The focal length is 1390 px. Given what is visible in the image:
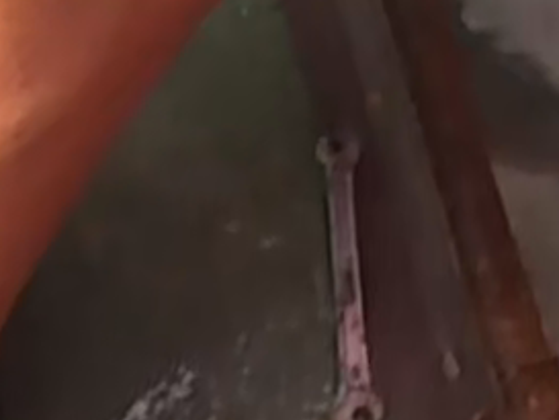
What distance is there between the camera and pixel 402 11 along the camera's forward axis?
0.499 metres

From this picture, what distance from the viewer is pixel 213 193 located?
47.6cm

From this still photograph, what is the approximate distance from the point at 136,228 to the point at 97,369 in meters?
0.049

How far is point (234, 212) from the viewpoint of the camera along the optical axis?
18.78 inches

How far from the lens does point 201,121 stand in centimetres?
47.7

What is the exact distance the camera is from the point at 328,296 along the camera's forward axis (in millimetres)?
480

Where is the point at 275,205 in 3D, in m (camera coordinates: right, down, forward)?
(-0.002, -0.001, 0.482)

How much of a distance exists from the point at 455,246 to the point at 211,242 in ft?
0.272

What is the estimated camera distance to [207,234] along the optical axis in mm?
472

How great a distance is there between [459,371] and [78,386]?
12.8cm

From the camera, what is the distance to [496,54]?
32.47 inches

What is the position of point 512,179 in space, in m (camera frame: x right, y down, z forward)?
(0.134, -0.018, 0.807)

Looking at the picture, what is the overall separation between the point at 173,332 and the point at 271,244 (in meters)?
0.047

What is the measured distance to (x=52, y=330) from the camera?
447 millimetres

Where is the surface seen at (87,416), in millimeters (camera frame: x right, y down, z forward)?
(-62, 66, 444)

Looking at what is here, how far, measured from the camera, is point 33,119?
0.863ft
